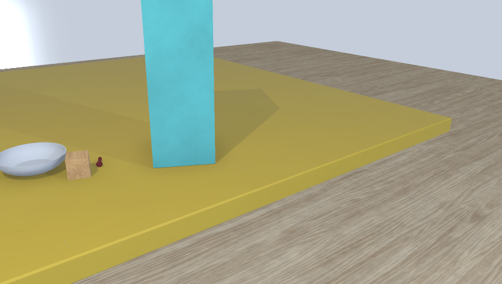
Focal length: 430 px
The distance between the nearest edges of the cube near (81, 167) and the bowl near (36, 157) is 0.6 centimetres.
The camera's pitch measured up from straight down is 69 deg.
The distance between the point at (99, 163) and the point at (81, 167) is 3.9 centimetres.
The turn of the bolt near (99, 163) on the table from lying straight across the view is 74 deg.
